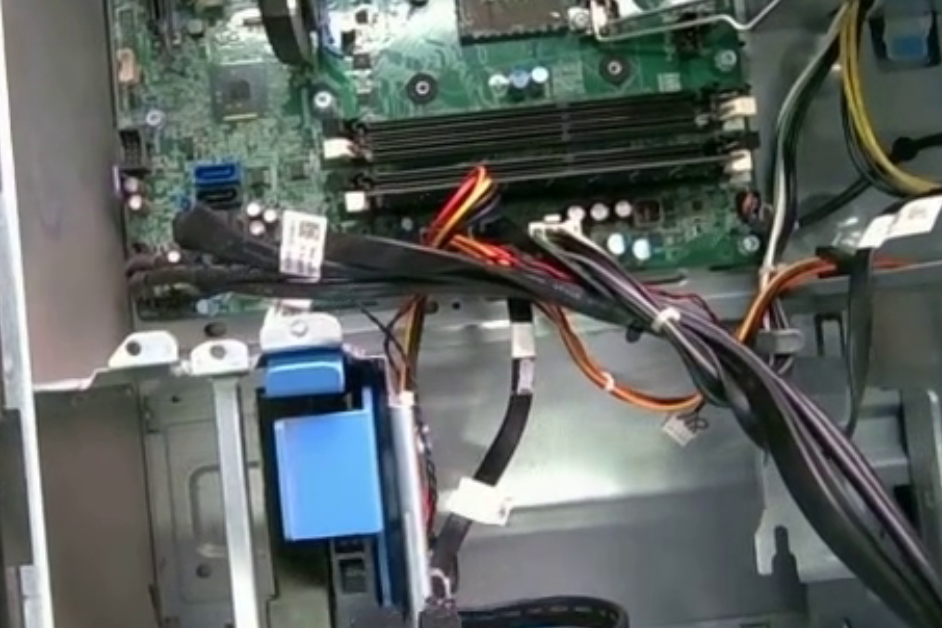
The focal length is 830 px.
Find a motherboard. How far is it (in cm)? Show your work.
Position in the image: (369, 5)
Opposite edges: (113, 41), (739, 41)
Span in the image = 739 - 113 = 626 px
Physical span ≈ 24.2 cm
Depth = focal length · physical span / span in the image = 830 · 24.2 / 626 = 32.1 cm
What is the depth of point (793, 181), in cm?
31.1
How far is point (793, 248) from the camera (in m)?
0.318
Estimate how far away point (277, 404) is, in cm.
17.9
